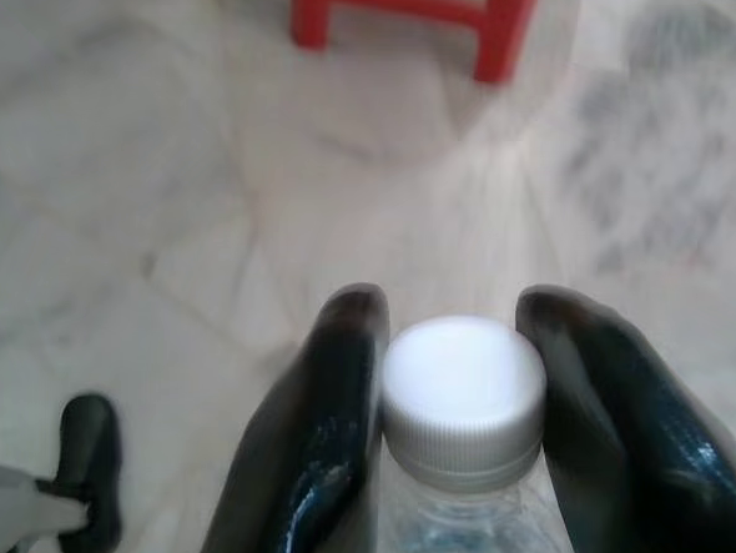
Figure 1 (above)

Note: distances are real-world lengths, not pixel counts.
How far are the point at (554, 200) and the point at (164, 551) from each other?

734mm

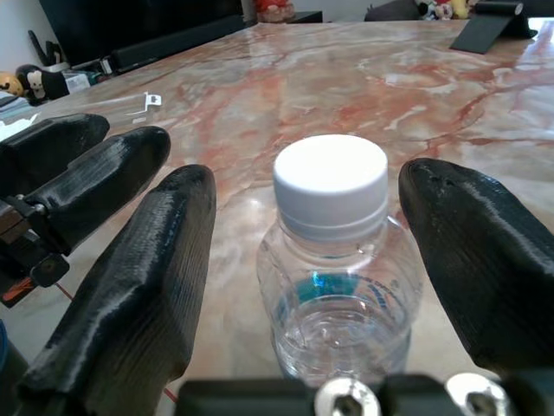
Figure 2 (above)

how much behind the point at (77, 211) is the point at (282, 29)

847mm

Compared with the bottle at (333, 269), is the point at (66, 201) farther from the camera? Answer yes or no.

yes

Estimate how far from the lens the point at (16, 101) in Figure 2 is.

1197mm

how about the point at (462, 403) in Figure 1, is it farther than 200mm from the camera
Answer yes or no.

no

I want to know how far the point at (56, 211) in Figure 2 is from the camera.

118mm

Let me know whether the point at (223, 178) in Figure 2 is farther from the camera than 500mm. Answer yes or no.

no

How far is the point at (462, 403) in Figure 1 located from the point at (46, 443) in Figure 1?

759mm

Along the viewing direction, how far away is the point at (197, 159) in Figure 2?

402mm

